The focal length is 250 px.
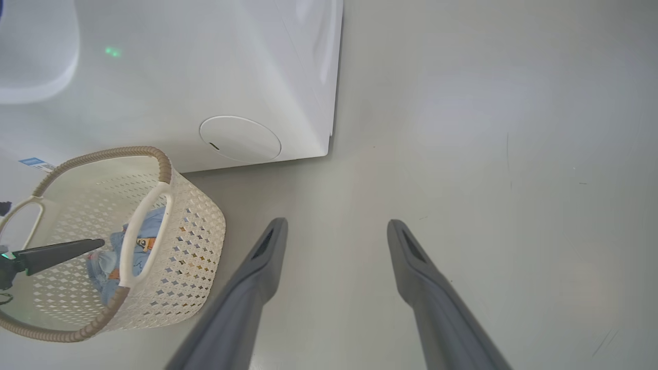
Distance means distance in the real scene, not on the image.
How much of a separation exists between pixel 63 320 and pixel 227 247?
22.5 centimetres

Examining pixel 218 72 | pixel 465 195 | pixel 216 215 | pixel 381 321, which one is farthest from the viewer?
pixel 216 215

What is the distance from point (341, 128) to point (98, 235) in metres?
0.453

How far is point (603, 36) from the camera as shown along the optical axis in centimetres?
33.9

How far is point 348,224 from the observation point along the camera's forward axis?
1.080 feet

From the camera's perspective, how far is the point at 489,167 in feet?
1.012

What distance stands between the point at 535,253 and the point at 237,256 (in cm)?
36.3

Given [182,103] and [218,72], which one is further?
[182,103]

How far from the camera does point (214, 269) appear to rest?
1.131ft

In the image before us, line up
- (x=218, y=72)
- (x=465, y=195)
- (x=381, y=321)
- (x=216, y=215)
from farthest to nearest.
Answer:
(x=216, y=215)
(x=465, y=195)
(x=381, y=321)
(x=218, y=72)

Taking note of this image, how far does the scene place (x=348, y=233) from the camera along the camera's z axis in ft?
1.065

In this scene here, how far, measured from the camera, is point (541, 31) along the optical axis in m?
0.374

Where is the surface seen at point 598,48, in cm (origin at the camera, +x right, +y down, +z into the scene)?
(38.1, -19.2, 33.3)

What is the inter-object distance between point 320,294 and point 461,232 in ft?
0.589

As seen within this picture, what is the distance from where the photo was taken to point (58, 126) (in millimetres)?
330

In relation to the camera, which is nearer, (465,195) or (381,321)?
(381,321)

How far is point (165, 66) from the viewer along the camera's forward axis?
0.234 meters

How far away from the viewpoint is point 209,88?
0.849 ft

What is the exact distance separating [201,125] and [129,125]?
0.337ft

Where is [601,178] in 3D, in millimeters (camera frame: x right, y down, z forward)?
(299, -6, 265)

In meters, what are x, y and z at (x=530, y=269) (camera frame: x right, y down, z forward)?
(0.204, 0.087, 0.249)

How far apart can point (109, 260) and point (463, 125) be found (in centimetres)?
58.5
